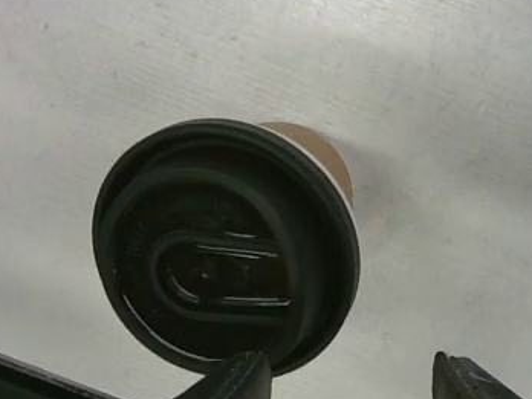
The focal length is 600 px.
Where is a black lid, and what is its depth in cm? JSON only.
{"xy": [225, 236], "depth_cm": 17.8}
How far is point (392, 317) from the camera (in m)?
0.30
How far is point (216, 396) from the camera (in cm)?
10.6
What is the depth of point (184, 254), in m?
0.18
